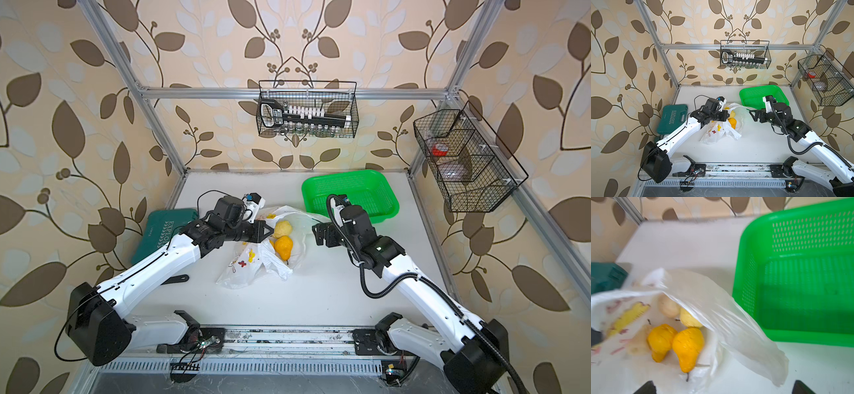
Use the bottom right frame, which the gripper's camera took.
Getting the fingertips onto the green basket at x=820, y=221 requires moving 8.2 inches right, 4.5 inches up and 11.2 inches forward.
